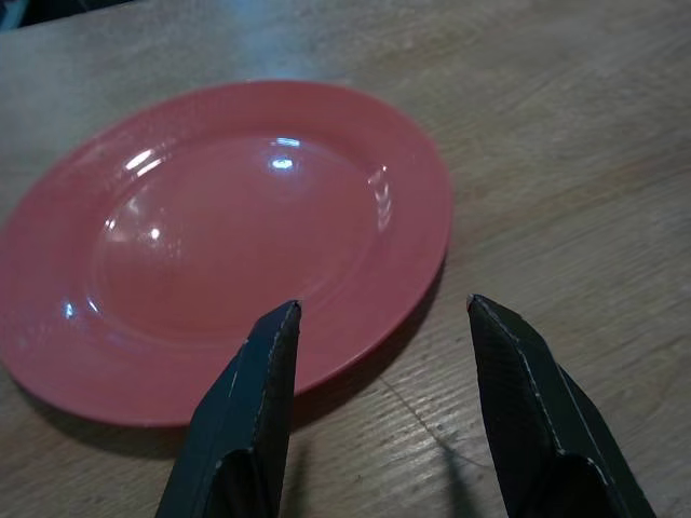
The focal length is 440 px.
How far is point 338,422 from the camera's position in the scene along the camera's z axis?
0.150 m

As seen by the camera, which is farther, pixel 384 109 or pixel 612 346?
pixel 384 109

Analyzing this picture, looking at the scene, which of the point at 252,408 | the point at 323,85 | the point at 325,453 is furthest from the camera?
the point at 323,85

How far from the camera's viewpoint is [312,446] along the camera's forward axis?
0.480 ft

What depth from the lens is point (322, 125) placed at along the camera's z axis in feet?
0.777

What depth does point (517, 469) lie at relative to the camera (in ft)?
0.246

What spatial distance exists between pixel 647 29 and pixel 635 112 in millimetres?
96

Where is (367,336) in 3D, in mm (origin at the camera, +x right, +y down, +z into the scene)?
(6, 26, 149)

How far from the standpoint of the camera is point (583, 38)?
0.289 meters

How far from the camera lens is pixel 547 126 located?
0.235 meters

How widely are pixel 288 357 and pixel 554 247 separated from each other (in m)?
0.138

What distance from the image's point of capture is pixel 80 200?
0.220 metres

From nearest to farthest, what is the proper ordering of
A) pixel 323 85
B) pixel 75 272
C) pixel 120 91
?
pixel 75 272, pixel 323 85, pixel 120 91

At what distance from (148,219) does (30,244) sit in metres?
0.051

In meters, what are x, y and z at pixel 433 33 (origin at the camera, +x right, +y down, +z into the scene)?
(0.061, -0.163, 0.320)

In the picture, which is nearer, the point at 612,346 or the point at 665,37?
the point at 612,346

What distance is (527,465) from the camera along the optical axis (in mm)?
72

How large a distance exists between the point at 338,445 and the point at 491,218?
4.61 inches

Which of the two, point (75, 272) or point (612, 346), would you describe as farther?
point (75, 272)

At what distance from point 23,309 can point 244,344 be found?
0.469 feet

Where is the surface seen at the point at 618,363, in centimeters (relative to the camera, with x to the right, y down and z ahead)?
(9.2, 3.6, 15.0)

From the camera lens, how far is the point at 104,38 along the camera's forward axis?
14.67 inches

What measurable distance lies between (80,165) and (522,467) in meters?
0.248
